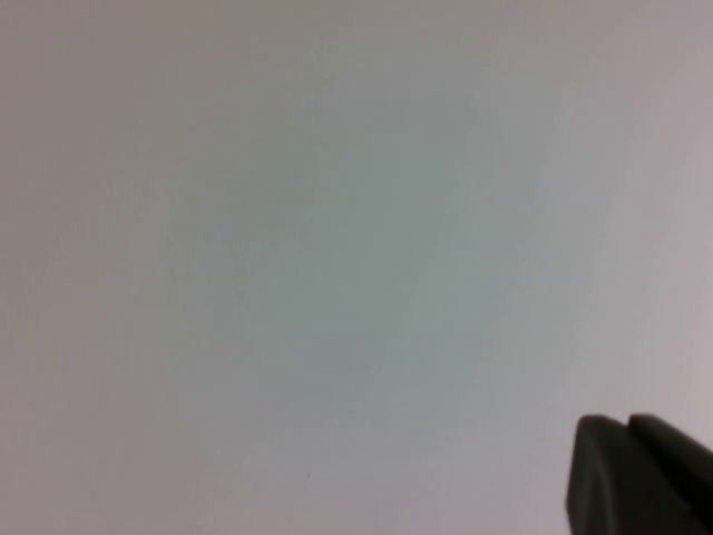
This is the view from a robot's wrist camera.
Input: please estimate depth for pixel x=694, y=259
A rough figure will do.
Output: 0.40 m.
Input: What's the length of the vector from pixel x=505, y=348 to pixel x=539, y=317? A rough figure will do.
Output: 0.03 m.
Input: So how far away from us is pixel x=505, y=348 in this picture? A rough figure will do.
Output: 0.40 m.
Input: Distance of pixel x=562, y=207 from the lens? A rough figure will do.
Output: 0.39 m.
Input: So how far away from us is pixel x=550, y=241 in this picture? A rough figure will do.
Output: 0.39 m.
Input: In three-dimensional space, how far apart are pixel x=694, y=259 and pixel x=509, y=243? A rough figure will do.
Output: 0.11 m.
Input: What's the spatial distance between pixel x=562, y=207 and pixel x=485, y=56? A rough figure will do.
Output: 0.10 m.
